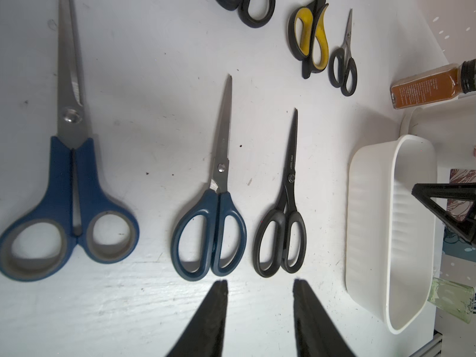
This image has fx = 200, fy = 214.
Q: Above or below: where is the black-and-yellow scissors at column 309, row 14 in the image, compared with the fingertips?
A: above
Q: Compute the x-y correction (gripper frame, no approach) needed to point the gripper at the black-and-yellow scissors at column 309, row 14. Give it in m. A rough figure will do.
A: right: 0.06 m, up: 0.14 m
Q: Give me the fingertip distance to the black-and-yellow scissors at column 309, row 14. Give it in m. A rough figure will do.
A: approx. 0.27 m
